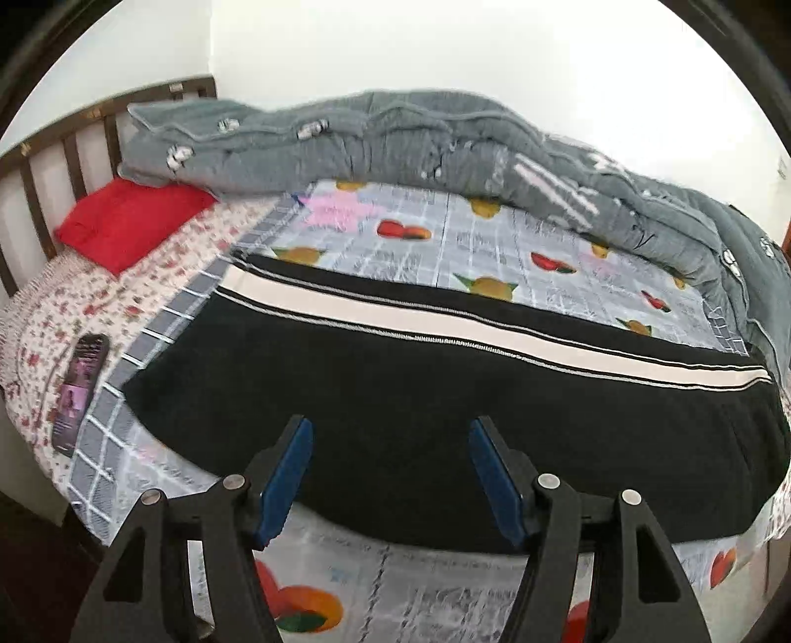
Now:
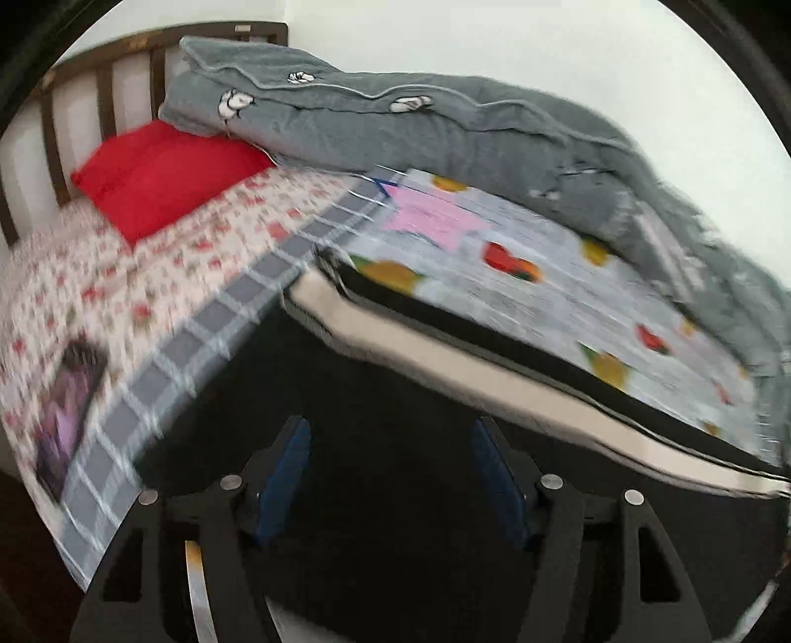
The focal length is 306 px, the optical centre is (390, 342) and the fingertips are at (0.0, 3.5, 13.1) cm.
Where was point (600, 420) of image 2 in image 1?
[480, 328]
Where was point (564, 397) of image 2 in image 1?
[439, 316]
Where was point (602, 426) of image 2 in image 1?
[483, 332]
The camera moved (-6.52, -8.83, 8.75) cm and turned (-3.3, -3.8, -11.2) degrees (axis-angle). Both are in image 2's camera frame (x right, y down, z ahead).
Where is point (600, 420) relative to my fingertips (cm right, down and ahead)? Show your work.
Same point in image 1: (480, 328)
Lens distortion: too large to triangulate
Estimated depth ≈ 19.6 cm
Right of the camera ≈ 16.7 cm
Down from the camera ≈ 6.2 cm
From the fingertips = (right, down, depth) - fingertips = (16.7, 6.2, 19.6) - (0.0, 3.5, 13.1) = (16.7, 2.7, 6.5) cm
Between the fingers? no
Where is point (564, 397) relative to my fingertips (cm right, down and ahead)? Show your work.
Same point in image 1: (439, 316)
Lens distortion: too large to triangulate
Estimated depth ≈ 20.6 cm
Right of the camera ≈ 13.4 cm
Down from the camera ≈ 4.3 cm
From the fingertips = (right, down, depth) - fingertips = (13.4, 4.3, 20.6) - (0.0, 3.5, 13.1) = (13.4, 0.8, 7.5) cm
Between the fingers? no
